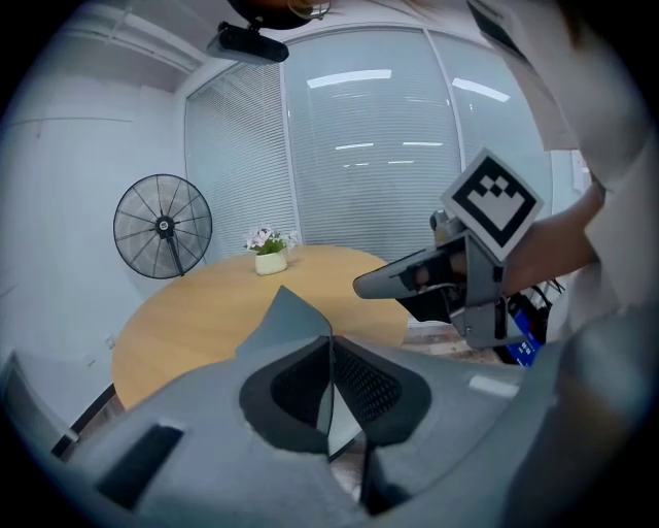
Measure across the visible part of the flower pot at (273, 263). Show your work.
True span ≈ 11.8 cm
Opposite edges: (256, 266), (286, 260)
Apparent span = √((286 - 256)² + (266 - 260)²) = 31 px
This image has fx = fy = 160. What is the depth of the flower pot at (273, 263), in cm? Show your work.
Distance = focal length · true span / apparent span = 160 · 11.8 / 31 = 60.9 cm
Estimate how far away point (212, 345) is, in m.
0.244
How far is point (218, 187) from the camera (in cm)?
105.0
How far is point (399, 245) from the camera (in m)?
0.984
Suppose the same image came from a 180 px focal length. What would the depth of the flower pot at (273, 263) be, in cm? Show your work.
Distance = focal length · true span / apparent span = 180 · 11.8 / 31 = 68.5 cm
